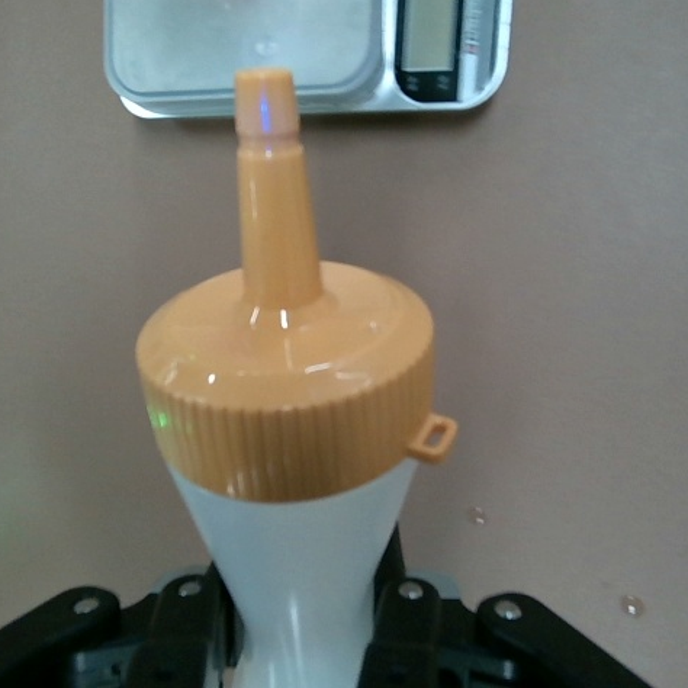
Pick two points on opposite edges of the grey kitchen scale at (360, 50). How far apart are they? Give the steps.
Physical size ≈ 20.1 cm
Edges: (105, 55), (507, 55)
Size in the image = 507 − 105 = 402 px
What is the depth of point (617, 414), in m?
0.273
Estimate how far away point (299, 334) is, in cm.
8.2
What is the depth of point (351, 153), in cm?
29.4
